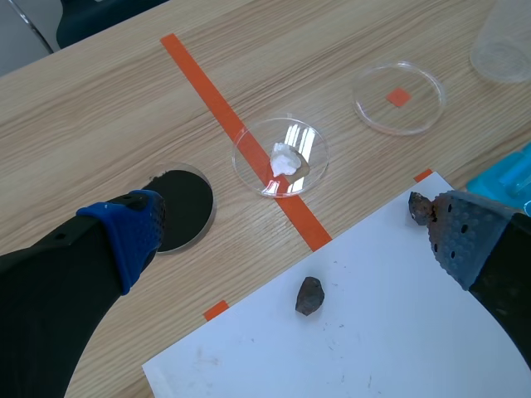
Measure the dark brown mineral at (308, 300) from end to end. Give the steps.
Physical size: about 2.7 cm
Edges: (302, 313), (318, 280)
Size in the image = sqrt((318 - 302)^2 + (313 - 280)^2) = 37 px
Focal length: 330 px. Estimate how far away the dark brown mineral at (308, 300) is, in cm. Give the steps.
Depth = focal length * physical size / size in the image = 330 * 2.7 / 37 = 24.1 cm
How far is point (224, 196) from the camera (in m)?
0.298
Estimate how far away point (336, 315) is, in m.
0.248
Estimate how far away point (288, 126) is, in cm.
32.7
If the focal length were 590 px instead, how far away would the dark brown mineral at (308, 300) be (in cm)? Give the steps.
Depth = focal length * physical size / size in the image = 590 * 2.7 / 37 = 43.1 cm
